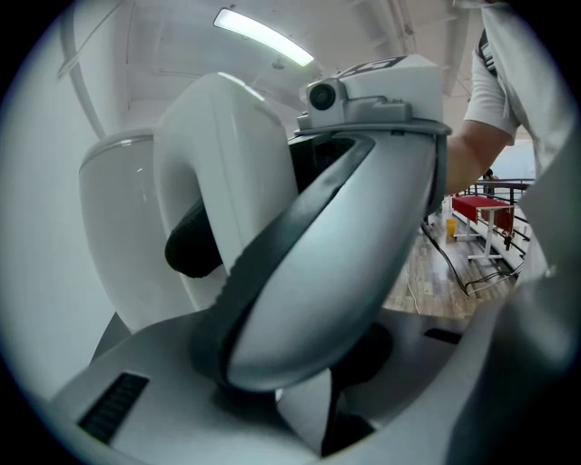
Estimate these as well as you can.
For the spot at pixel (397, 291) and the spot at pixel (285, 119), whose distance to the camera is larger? the spot at pixel (285, 119)
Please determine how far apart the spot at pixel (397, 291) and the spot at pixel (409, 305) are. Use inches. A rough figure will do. approx. 9 in
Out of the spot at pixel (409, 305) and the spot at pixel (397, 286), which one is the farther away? the spot at pixel (397, 286)
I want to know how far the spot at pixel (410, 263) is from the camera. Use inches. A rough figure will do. approx. 61 in
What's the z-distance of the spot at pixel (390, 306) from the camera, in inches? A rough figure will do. approx. 42 in
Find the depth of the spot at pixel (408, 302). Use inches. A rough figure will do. approx. 40 in
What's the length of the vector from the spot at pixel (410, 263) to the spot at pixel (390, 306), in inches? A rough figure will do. approx. 36 in
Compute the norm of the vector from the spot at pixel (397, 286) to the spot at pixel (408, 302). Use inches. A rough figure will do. approx. 11 in
